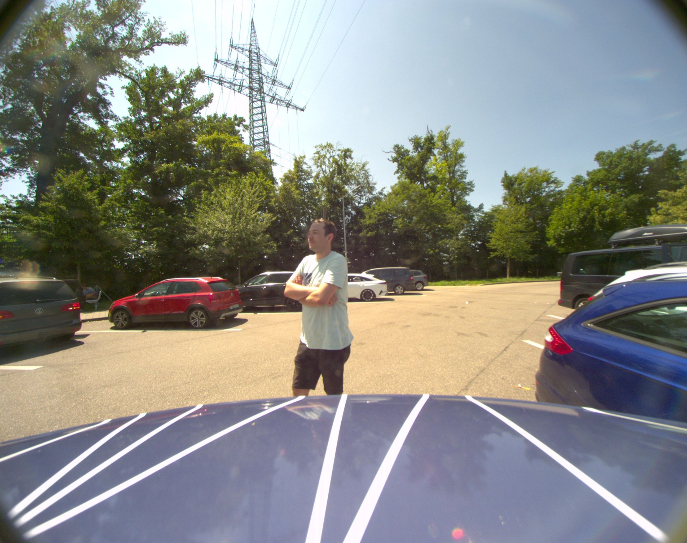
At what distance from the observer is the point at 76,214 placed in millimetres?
11838

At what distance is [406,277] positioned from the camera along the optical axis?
47.9 ft

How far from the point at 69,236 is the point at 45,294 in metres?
8.57

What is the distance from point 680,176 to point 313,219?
91.7 ft

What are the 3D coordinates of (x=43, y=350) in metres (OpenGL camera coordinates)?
(-7.20, -1.82, -5.75)

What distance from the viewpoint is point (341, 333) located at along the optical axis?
1.84 metres

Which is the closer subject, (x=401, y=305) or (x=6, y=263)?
(x=401, y=305)

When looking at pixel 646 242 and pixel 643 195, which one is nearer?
pixel 646 242

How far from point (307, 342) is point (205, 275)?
2250 centimetres

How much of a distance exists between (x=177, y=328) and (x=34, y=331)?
290 centimetres

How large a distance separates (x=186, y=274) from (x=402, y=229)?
22.9 m

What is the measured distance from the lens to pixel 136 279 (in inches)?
740

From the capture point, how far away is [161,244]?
21142 mm

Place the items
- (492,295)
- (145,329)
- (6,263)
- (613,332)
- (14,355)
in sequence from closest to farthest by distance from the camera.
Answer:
(613,332) → (14,355) → (145,329) → (492,295) → (6,263)

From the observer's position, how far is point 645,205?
48.0m

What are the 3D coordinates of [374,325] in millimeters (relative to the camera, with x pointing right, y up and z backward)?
(911, -1550, -7349)

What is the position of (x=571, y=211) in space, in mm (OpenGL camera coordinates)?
(23328, 6442, -24835)

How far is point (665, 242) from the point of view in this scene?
5228 mm

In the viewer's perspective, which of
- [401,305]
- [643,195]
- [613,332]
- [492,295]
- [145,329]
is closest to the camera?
[613,332]

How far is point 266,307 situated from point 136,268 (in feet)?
51.9

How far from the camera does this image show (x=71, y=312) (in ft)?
19.0

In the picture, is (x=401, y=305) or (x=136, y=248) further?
(x=136, y=248)

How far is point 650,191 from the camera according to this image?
45.8 metres
